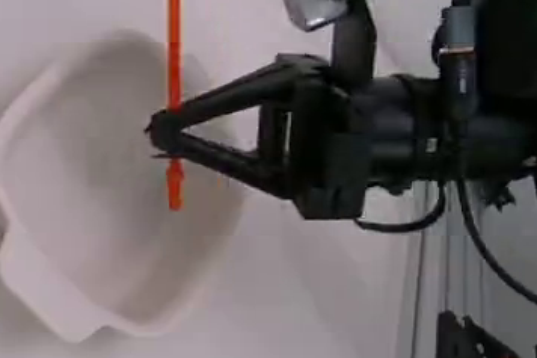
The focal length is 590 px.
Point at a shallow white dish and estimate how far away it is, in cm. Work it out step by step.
Position in the image: (95, 251)
Edge pixels: (37, 79), (170, 327)
Size in pixels = sqrt((170 - 37)^2 + (327 - 79)^2) = 281 px
Physical size: about 14.9 cm
Depth = focal length * physical size / size in pixels = 590 * 14.9 / 281 = 31.3 cm
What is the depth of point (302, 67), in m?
0.309
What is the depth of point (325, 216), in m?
0.295
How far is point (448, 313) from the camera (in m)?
0.580
